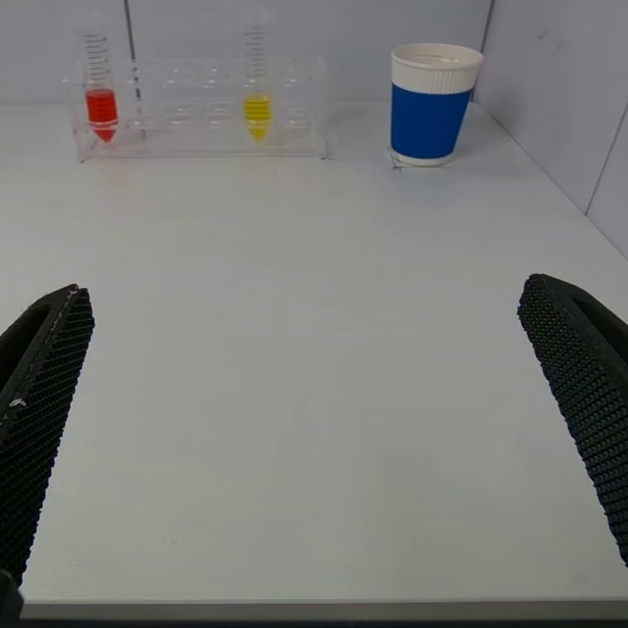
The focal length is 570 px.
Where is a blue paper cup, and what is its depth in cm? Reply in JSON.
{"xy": [430, 103], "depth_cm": 47.3}
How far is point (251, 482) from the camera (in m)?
0.251
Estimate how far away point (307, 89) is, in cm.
58.5
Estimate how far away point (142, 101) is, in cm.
66.7
